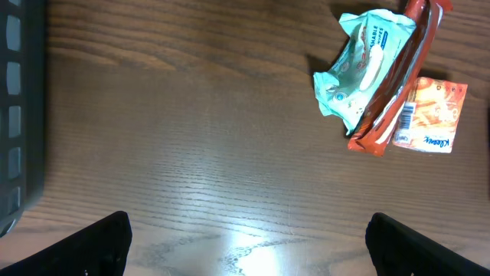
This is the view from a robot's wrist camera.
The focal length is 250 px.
Q: What does the packet near (429, 116) measure across? Round it. Spell it out.
A: five centimetres
